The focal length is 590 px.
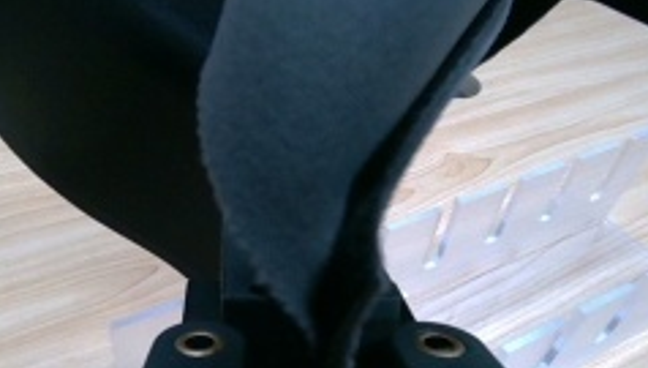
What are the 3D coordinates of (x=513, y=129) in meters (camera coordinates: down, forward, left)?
(-0.037, 0.440, -0.129)

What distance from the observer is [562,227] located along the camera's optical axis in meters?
0.345

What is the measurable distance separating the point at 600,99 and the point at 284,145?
482 millimetres

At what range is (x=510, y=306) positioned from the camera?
30.9 centimetres

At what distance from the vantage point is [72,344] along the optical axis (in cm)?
24.6

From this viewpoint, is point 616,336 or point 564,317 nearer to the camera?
point 564,317

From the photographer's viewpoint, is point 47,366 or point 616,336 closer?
point 47,366

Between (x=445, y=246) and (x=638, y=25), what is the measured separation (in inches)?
17.14

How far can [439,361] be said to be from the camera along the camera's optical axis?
0.073 meters

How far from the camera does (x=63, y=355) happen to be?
24.2 centimetres

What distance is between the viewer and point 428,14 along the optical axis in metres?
0.058

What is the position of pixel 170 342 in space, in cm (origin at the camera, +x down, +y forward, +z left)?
(2.0, 7.3, 2.0)

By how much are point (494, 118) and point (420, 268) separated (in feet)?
0.656

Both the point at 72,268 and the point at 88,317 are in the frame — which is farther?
the point at 72,268

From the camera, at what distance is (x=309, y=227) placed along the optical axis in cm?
6.7

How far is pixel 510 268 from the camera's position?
1.084 ft

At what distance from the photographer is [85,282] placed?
27.4 cm

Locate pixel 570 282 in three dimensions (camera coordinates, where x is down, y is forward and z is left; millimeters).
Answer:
(53, 331, -127)

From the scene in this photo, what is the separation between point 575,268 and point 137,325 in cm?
24.8

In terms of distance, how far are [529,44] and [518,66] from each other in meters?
0.047

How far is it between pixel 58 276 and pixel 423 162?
9.30 inches

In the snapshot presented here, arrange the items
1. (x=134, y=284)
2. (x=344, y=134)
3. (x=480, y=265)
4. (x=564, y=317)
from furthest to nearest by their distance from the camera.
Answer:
(x=480, y=265) > (x=134, y=284) > (x=564, y=317) > (x=344, y=134)

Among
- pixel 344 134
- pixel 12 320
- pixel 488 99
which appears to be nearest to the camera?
pixel 344 134
